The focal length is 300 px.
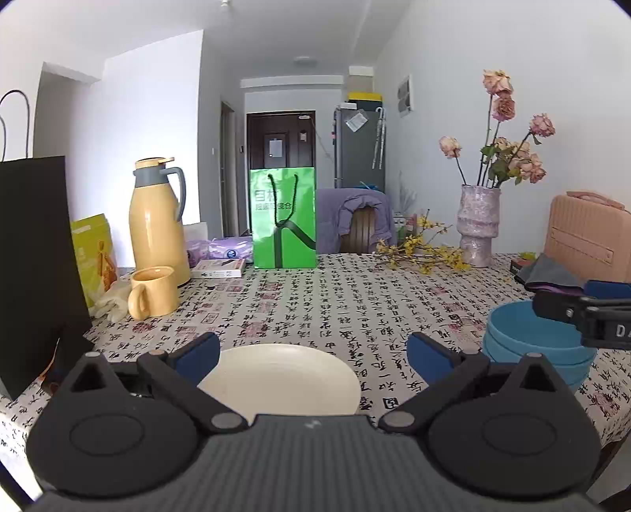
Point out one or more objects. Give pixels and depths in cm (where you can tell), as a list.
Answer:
- cream plate [284, 378]: 35.1 cm
- yellow mug [152, 292]: 50.1 cm
- pink case [588, 240]

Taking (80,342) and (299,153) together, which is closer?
(80,342)

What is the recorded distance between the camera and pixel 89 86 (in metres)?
2.338

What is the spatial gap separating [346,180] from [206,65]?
215.4cm

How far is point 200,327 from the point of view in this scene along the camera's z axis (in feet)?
1.592

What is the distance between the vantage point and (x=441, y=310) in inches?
21.10

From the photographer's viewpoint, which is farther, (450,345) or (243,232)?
(243,232)

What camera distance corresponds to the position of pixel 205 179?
3.029 m

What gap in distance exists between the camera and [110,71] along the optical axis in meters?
2.322

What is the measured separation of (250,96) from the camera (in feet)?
14.853

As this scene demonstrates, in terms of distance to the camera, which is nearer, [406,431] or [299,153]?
[406,431]

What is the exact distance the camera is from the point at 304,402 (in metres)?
0.317

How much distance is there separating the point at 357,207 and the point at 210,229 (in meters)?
2.344

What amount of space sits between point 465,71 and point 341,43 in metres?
2.336

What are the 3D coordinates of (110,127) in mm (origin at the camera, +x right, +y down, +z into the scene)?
(-2343, -1560, 2529)

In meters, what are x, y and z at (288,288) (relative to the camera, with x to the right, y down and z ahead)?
(-0.058, 0.060, 0.670)

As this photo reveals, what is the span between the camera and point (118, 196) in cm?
276.7

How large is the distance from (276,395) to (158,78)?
3.427 m
